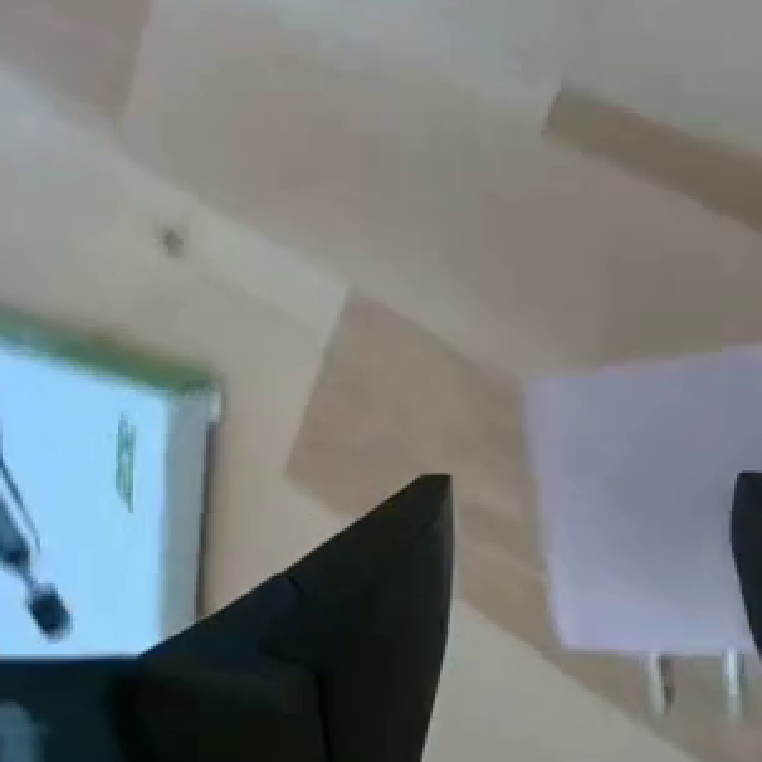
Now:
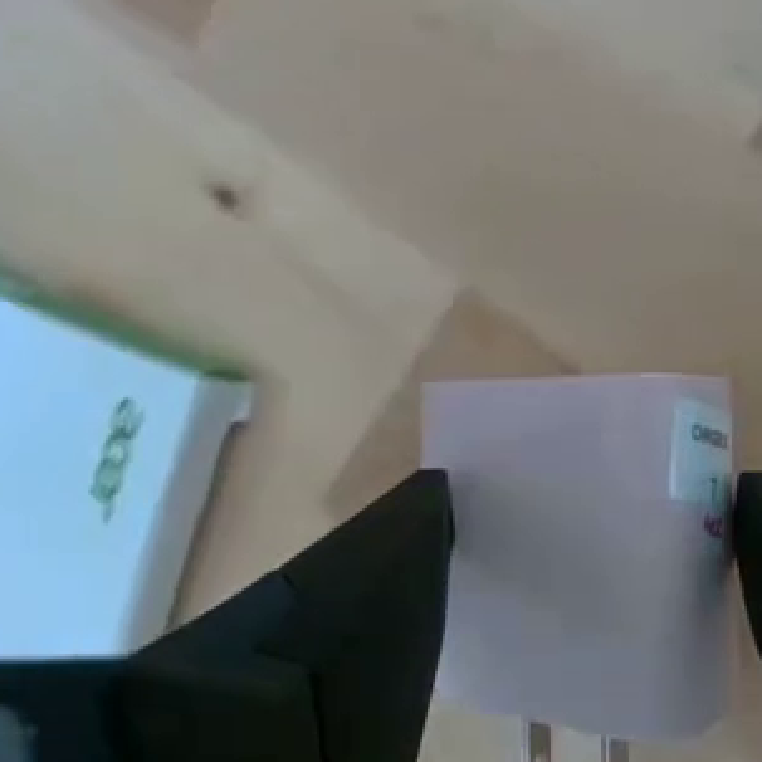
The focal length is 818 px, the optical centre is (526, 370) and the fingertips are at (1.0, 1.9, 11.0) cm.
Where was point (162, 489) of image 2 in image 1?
[160, 485]
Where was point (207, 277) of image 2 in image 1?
[170, 307]
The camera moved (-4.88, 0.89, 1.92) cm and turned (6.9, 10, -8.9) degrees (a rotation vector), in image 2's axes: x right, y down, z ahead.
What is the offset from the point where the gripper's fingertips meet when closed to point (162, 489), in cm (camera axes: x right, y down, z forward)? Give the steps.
Match in image 1: (160, 485)
Lens distortion: small
With the camera's turn undone = (160, 485) rotated by (-6.9, -10, 8.9) degrees = (-62, 527)
Shift in x = -62 - 162 = -224 px
Pixels from centre = -62 - 526 = -588 px
Depth = (focal length * move right - pixels from centre * move ahead) / shift = (818 * (-4.88) - (-588) * 1.92) / (-224) = (-3991.84 - (-1128.96)) / (-224) = -2862.88 / (-224) = 12.8 cm
Right of the camera = (x - centre x) * depth / focal length = (162 - 526) * 12.8 / 818 = -5.7 cm
Down from the camera = (y - centre y) * depth / focal length = (489 - 370) * 12.8 / 818 = 1.9 cm
Offset = (right, down, depth) - fingertips = (-5.7, 1.9, 12.8) - (1.0, 1.9, 11.0) = (-6.7, 0.0, 1.8) cm
Would closing now pinch that exact spot? no
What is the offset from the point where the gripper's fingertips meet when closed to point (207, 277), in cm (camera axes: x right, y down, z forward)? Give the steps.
Match in image 1: (170, 307)
Lens distortion: small
With the camera's turn undone = (170, 307) rotated by (-6.9, -10, 8.9) degrees = (-4, 333)
Shift in x = -4 - 207 = -211 px
Pixels from centre = -4 - 526 = -530 px
Depth = (focal length * move right - pixels from centre * move ahead) / shift = (818 * (-4.88) - (-530) * 1.92) / (-211) = (-3991.84 - (-1017.6)) / (-211) = -2974.24 / (-211) = 14.1 cm
Right of the camera = (x - centre x) * depth / focal length = (207 - 526) * 14.1 / 818 = -5.5 cm
Down from the camera = (y - centre y) * depth / focal length = (277 - 370) * 14.1 / 818 = -1.6 cm
Offset = (right, down, depth) - fingertips = (-5.5, -1.6, 14.1) - (1.0, 1.9, 11.0) = (-6.5, -3.5, 3.1) cm
Would closing now pinch that exact spot? no
